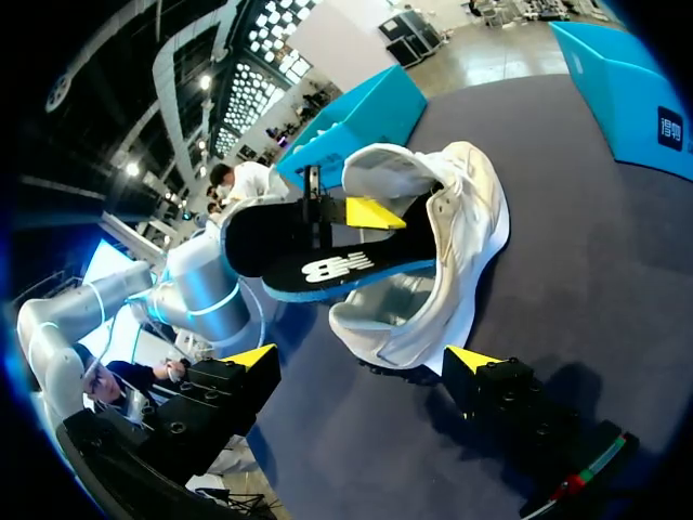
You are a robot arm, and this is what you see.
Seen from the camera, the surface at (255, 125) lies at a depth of 566.0 centimeters.
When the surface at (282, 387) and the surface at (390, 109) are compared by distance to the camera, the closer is the surface at (282, 387).
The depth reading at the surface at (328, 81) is 489.4 centimeters.
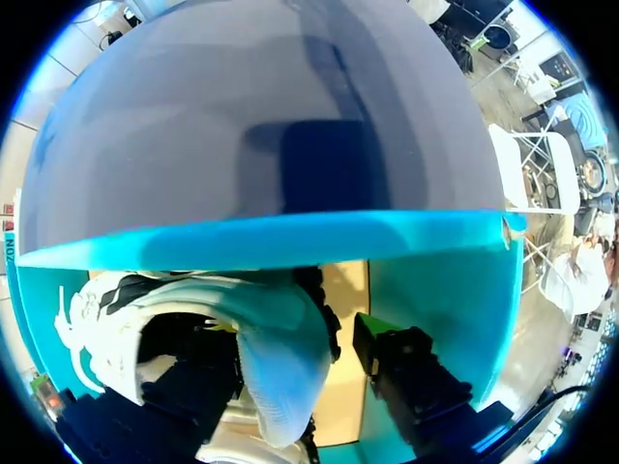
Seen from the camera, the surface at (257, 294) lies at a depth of 8.9 centimeters.
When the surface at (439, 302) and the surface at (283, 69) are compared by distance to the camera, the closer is the surface at (439, 302).
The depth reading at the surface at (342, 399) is 16.8 centimeters.
